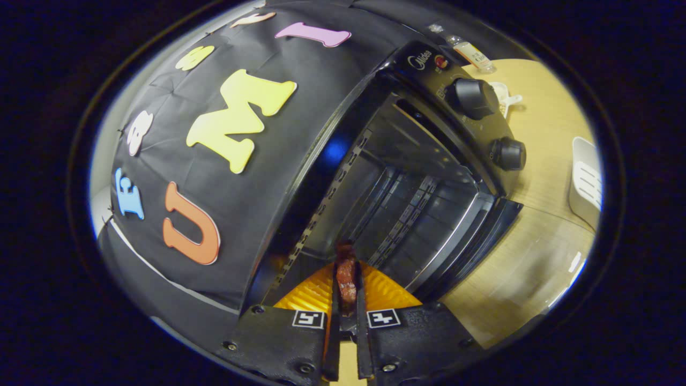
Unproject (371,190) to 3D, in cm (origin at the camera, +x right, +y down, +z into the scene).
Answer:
(4.5, -1.2, 32.6)

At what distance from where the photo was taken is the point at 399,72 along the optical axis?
6.7 cm

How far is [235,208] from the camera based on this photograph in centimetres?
46.2

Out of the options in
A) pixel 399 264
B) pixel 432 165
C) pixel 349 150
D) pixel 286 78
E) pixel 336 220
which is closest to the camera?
pixel 349 150

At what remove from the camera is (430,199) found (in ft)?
0.68

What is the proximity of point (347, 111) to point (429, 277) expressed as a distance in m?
0.18

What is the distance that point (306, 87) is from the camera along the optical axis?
43.4 cm

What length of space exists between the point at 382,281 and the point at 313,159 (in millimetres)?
95

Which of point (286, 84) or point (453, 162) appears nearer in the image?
point (453, 162)

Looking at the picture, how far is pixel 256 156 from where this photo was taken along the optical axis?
1.494 ft

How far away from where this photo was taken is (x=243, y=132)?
0.43 meters

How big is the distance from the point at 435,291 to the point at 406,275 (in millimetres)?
44

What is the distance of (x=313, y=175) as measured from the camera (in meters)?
0.08

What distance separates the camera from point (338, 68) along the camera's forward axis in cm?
43.1

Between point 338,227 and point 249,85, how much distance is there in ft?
1.98

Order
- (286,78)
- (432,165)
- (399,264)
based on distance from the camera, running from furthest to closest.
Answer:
(286,78) > (399,264) > (432,165)

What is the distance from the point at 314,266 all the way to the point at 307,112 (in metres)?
0.47

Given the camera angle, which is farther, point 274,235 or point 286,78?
point 286,78

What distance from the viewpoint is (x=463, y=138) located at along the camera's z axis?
95mm

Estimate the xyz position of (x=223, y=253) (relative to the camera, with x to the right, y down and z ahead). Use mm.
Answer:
(-447, 238, 462)

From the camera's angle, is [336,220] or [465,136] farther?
[336,220]

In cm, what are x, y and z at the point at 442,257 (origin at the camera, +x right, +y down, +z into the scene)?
(9.5, 7.1, 14.3)

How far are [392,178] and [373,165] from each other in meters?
0.04
